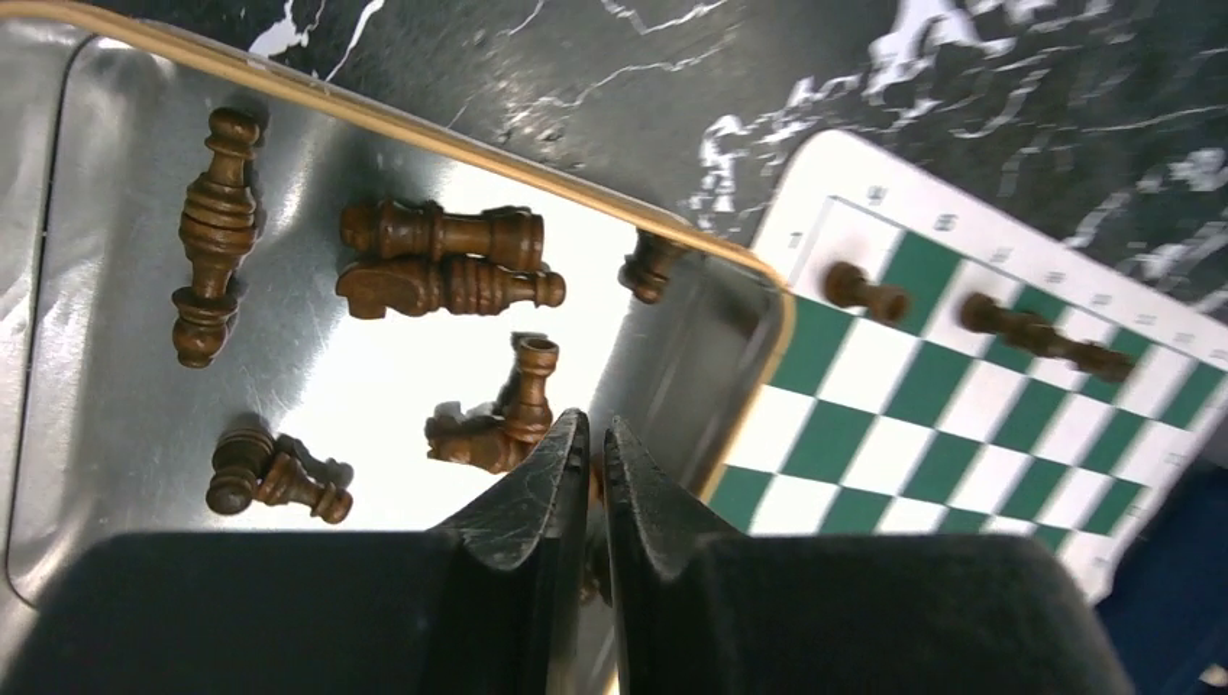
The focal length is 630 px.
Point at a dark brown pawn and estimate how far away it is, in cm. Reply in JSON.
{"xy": [219, 209], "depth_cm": 15.2}
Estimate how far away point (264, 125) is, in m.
0.16
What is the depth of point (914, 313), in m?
0.26
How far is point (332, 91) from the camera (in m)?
0.16
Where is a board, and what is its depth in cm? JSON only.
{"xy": [918, 430], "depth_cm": 28.2}
